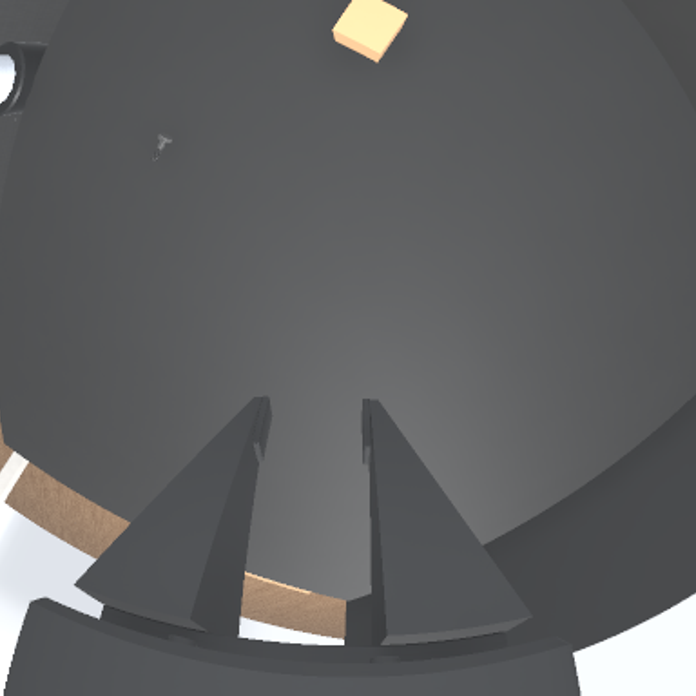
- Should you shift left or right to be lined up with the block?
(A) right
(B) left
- A
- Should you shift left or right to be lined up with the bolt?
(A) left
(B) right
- A
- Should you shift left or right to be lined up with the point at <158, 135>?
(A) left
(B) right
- A
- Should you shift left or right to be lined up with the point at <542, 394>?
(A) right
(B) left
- A
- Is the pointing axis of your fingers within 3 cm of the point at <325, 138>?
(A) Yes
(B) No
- B
